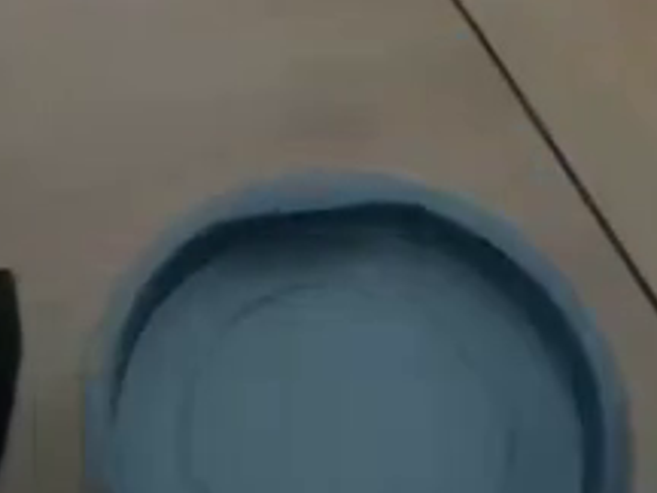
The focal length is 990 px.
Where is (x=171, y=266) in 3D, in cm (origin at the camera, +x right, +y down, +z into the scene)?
(-2.0, 0.2, 12.8)

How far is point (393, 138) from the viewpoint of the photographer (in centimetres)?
18.8

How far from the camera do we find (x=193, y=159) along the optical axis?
18.1cm

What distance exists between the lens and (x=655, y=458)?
156 millimetres

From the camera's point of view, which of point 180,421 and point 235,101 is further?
point 235,101

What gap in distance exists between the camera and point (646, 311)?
17.1 centimetres

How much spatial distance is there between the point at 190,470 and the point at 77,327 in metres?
0.051

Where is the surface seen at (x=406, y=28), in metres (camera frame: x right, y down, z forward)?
(0.016, -0.046, 0.204)

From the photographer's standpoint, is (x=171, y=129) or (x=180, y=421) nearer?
(x=180, y=421)

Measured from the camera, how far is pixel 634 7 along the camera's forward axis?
0.931ft

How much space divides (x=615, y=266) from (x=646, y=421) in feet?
0.094

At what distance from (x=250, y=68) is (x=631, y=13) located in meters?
0.139

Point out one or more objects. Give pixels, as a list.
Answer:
- upright can (363, 418)

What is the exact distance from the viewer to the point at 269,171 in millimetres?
181

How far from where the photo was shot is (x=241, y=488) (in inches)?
4.65

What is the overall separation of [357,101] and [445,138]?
0.74 inches

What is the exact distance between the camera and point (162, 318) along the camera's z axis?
0.128m
